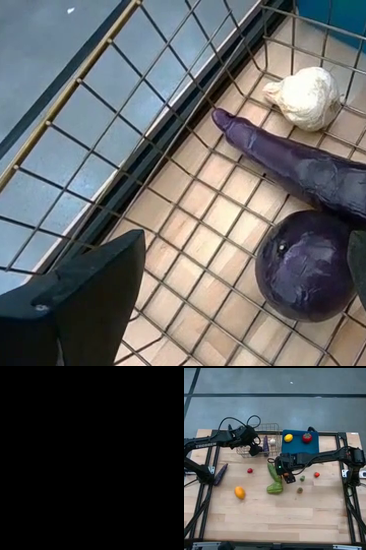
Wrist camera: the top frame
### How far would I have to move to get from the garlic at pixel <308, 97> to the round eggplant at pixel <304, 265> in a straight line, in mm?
121 mm

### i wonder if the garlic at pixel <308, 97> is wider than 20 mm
yes

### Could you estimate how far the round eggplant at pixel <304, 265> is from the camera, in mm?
184 mm

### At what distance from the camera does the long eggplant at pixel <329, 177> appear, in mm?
213 mm

